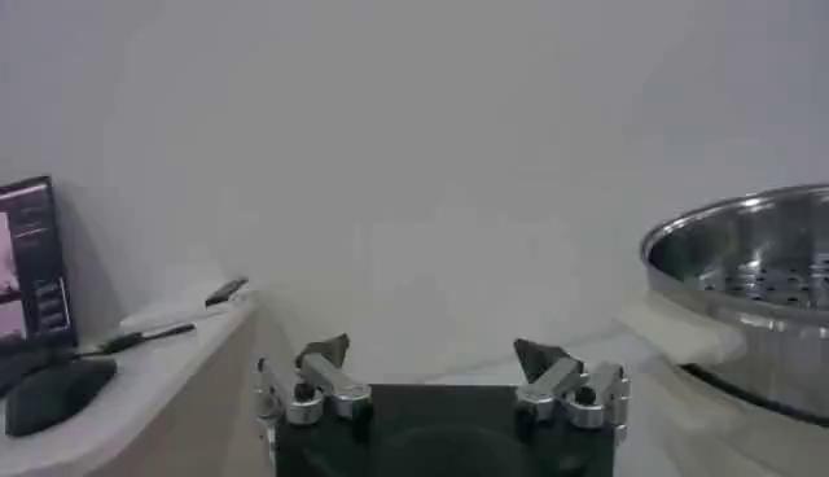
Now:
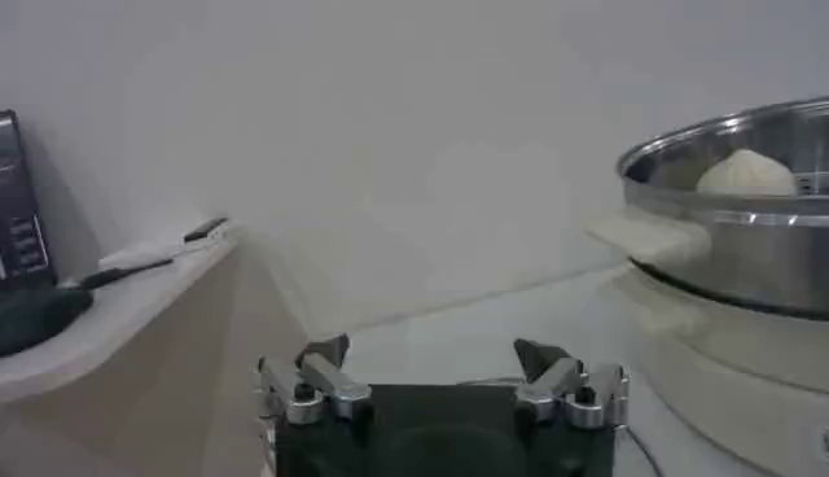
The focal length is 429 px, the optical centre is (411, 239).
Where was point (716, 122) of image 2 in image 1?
[737, 202]
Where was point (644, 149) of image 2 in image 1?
[665, 229]
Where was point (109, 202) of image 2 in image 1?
[132, 262]
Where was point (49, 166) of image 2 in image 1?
[78, 227]
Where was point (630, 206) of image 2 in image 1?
[654, 293]
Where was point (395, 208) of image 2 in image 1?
[414, 270]
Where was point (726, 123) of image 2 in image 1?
[746, 203]
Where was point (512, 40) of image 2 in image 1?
[529, 113]
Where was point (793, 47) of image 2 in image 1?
[803, 121]
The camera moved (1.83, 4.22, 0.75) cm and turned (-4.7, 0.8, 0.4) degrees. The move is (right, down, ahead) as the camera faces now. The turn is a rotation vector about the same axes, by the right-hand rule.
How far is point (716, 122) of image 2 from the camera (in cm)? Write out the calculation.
Match in image 1: (737, 202)
Lens distortion: small
Without the rotation = (737, 202) rotated by (4.7, -0.8, -0.4) degrees = (731, 165)
Shift in y = 165 − 122 = 43 px
Pixels from centre = 165 − 239 = -74 px
Depth = (focal length × move down − pixels from centre × move ahead) / shift = (429 × 4.22 − (-74) × 0.75) / 43 = (1810.38 − (-55.5)) / 43 = 1865.88 / 43 = 43.4 cm
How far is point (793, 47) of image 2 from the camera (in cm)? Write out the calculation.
Match in image 1: (803, 121)
Lens distortion: small
Without the rotation = (803, 121) rotated by (4.7, -0.8, -0.4) degrees = (801, 81)
Shift in y = 81 − 47 = 34 px
Pixels from centre = 81 − 239 = -158 px
Depth = (focal length × move down − pixels from centre × move ahead) / shift = (429 × 4.22 − (-158) × 0.75) / 34 = (1810.38 − (-118.5)) / 34 = 1928.88 / 34 = 56.7 cm
